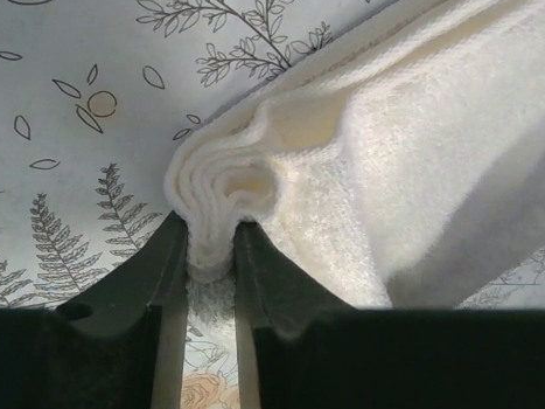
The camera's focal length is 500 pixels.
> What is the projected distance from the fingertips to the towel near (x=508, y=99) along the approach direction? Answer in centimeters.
3.5 centimeters
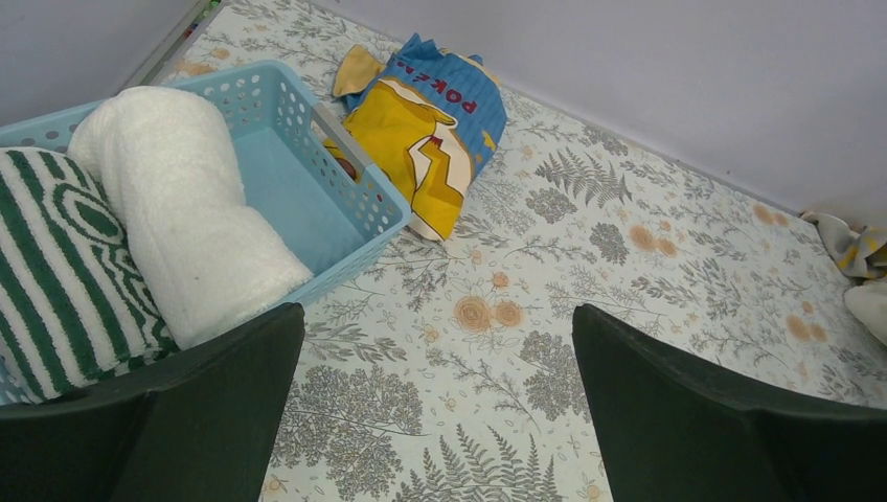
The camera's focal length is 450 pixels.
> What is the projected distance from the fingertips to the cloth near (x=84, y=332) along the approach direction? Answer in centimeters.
5.5 centimeters
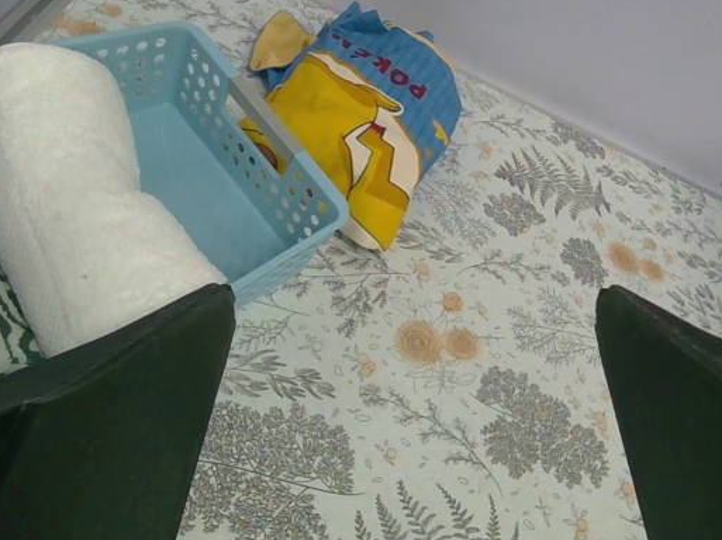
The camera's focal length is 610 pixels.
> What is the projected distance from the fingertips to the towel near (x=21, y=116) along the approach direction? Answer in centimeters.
18.8 centimeters
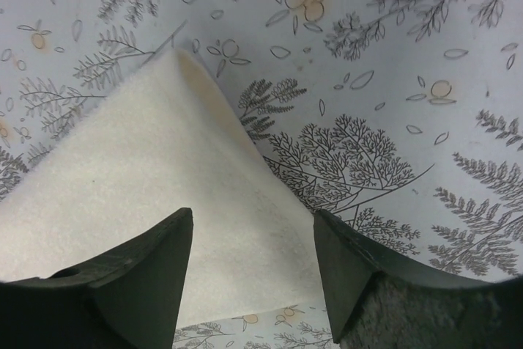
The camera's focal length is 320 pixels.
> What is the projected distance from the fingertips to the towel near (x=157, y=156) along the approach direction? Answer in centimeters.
4.3 centimeters
